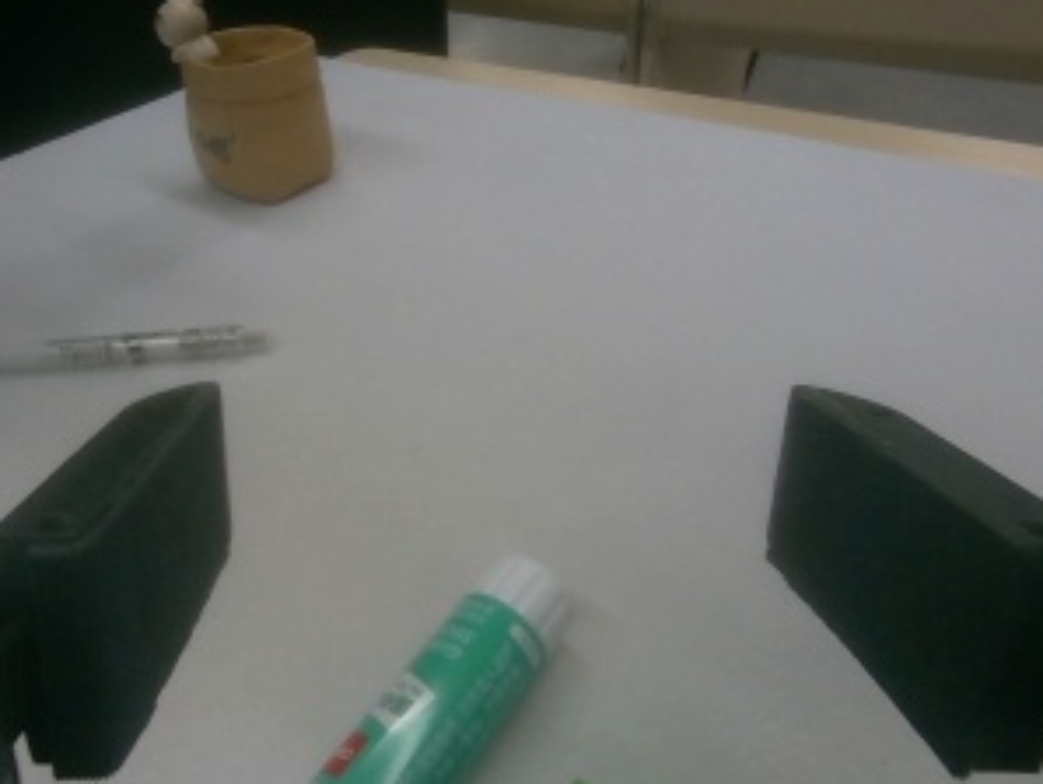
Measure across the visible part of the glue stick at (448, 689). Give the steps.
Real span ≈ 2.4 cm
Endpoints: (414, 661), (500, 733)
Apparent span = √((500 - 414)² + (733 - 661)²) = 112 px
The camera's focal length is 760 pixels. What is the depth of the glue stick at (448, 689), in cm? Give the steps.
Distance from the camera = focal length · real span / apparent span = 760 · 2.4 / 112 = 16.3 cm
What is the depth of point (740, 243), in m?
0.347
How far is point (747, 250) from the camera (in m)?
0.341
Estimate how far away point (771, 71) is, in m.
2.369
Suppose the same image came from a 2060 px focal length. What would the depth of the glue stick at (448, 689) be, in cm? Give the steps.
Distance from the camera = focal length · real span / apparent span = 2060 · 2.4 / 112 = 44.1 cm
